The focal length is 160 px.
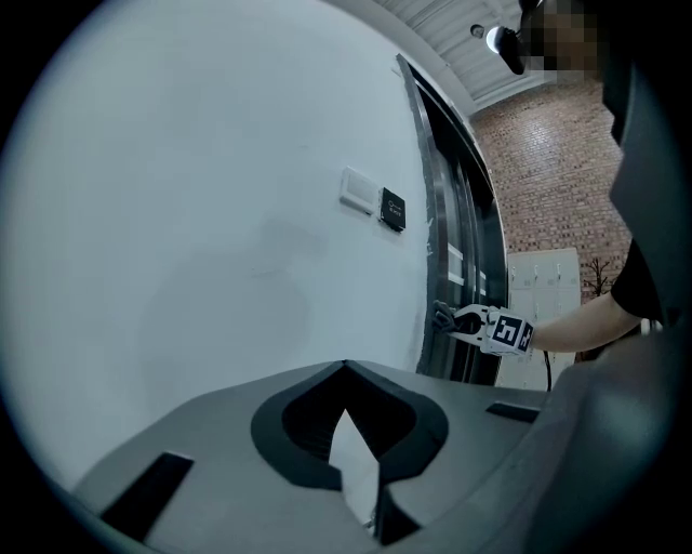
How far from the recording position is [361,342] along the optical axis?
302 millimetres

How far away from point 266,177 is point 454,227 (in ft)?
4.17

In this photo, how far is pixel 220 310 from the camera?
18.5 centimetres

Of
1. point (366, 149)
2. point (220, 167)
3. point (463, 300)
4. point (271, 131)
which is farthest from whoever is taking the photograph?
point (463, 300)

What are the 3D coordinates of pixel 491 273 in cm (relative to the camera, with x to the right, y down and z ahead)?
(171.3, 1.4, 155.1)

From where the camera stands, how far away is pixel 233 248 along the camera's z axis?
0.657 feet

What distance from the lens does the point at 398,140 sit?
17.36 inches

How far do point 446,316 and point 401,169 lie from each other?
0.43m

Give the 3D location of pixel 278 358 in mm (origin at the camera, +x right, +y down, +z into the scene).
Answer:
(-103, 132, 221)

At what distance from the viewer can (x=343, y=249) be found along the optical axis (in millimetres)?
296

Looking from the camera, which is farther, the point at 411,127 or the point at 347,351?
the point at 411,127

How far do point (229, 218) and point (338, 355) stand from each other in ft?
0.94

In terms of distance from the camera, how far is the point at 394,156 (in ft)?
1.36

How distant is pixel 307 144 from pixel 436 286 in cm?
45.7

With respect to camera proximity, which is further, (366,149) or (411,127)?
(411,127)

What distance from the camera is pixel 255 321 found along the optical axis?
0.21 metres

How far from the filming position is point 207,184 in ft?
0.59
